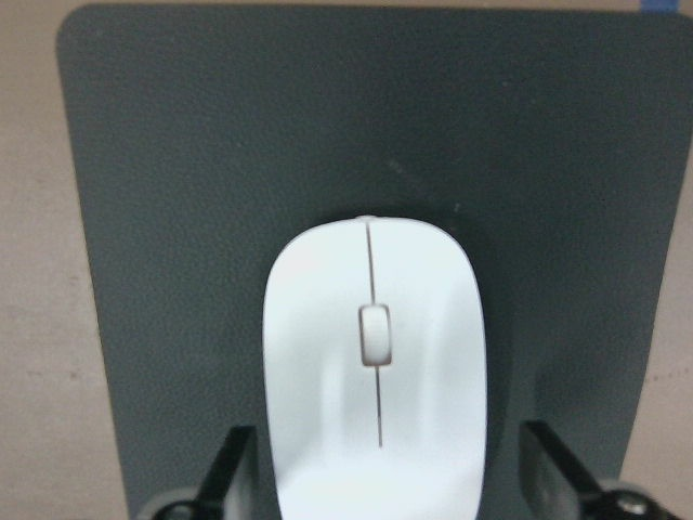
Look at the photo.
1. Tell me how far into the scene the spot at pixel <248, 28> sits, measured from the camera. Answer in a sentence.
In this image, the depth of the spot at pixel <248, 28> is roughly 0.125 m.
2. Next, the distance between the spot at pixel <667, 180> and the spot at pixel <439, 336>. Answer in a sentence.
Between the spot at pixel <667, 180> and the spot at pixel <439, 336>, the distance is 0.079 m.
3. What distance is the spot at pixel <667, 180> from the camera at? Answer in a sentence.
Relative to the camera, the spot at pixel <667, 180> sits at a depth of 0.140 m.
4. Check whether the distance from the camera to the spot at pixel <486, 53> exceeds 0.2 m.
No.
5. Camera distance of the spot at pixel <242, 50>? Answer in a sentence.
The distance between the lens and the spot at pixel <242, 50> is 0.126 m.
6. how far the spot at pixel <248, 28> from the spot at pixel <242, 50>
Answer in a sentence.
The 3D distance between the spot at pixel <248, 28> and the spot at pixel <242, 50> comes to 0.005 m.
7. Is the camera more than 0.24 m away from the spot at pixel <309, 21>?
No.
